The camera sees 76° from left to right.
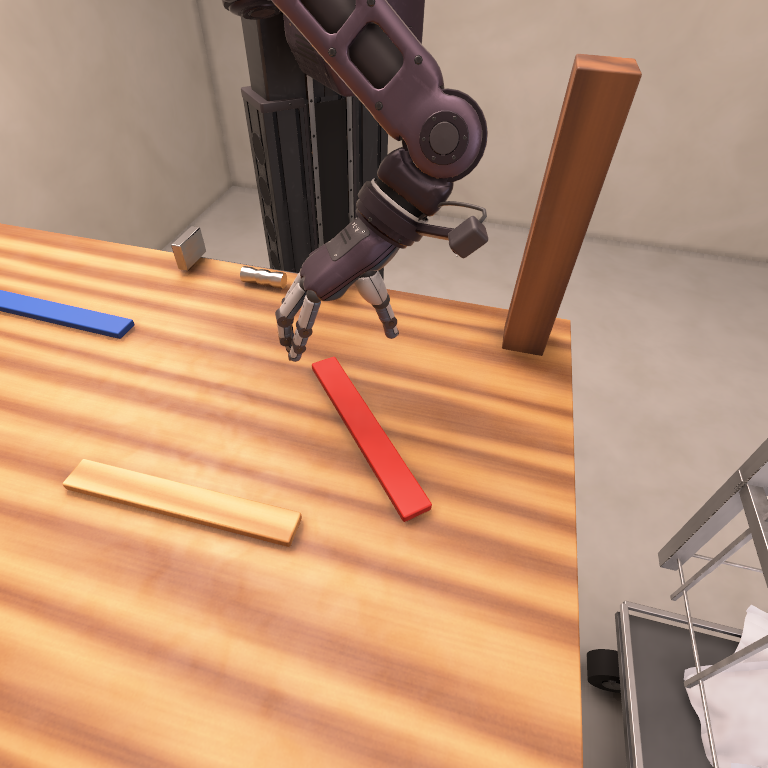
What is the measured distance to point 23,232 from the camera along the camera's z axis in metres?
0.764

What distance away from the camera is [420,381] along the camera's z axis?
560mm

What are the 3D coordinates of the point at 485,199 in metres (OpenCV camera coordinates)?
(0.505, -0.919, 2.428)

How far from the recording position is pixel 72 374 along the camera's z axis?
552 millimetres

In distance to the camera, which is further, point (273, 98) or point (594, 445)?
point (594, 445)

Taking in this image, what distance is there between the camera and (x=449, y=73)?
2.091 metres

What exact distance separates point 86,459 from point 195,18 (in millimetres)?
2449

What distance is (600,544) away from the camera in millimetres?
1287

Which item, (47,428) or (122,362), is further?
(122,362)

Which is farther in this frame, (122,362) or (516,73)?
(516,73)

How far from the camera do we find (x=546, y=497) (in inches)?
18.03

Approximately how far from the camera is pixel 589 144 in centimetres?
42.5

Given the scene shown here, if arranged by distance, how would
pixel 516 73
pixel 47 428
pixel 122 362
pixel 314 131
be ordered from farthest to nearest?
pixel 516 73
pixel 314 131
pixel 122 362
pixel 47 428

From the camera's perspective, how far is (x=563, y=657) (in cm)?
36.3

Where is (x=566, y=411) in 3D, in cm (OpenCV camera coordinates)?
(20.0, 3.0, 53.4)

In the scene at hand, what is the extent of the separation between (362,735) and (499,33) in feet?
7.736

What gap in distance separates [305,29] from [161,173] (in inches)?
83.49

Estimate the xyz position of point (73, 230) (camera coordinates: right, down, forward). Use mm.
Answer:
(-1109, -548, 1741)

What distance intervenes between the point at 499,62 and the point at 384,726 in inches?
92.58

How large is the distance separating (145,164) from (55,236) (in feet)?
4.982

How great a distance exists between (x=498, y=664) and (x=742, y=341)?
2.050 metres

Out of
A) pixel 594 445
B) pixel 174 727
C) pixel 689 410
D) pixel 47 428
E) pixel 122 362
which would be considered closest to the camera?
pixel 174 727

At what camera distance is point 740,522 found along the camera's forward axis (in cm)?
134.4
